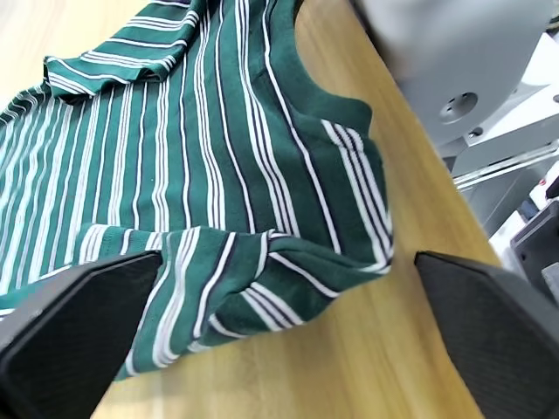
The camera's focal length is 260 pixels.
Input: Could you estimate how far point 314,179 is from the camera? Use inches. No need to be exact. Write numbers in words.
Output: Five inches.
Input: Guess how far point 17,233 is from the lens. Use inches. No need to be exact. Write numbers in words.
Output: Nine inches.
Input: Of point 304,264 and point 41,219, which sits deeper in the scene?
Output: Point 41,219.
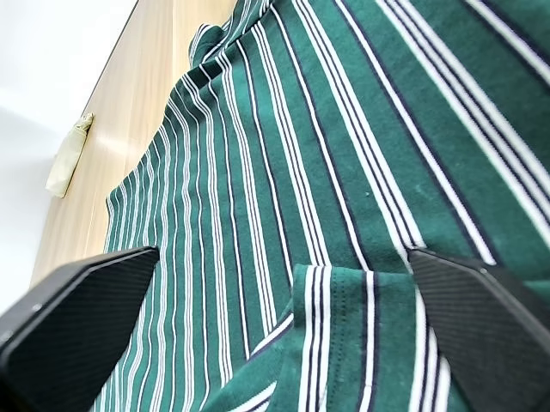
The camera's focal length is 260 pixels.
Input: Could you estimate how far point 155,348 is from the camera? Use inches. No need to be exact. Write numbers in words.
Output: Eight inches.
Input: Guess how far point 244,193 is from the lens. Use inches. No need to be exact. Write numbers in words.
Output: Seven inches.
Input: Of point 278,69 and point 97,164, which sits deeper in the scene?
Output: Point 97,164.
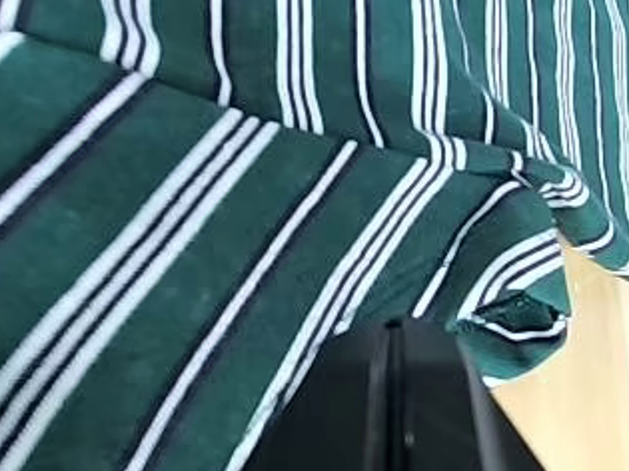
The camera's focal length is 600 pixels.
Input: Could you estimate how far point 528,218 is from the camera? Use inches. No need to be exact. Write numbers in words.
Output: Seven inches.
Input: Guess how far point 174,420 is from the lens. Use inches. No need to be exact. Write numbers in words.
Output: Five inches.
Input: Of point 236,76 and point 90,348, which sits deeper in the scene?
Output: Point 236,76.
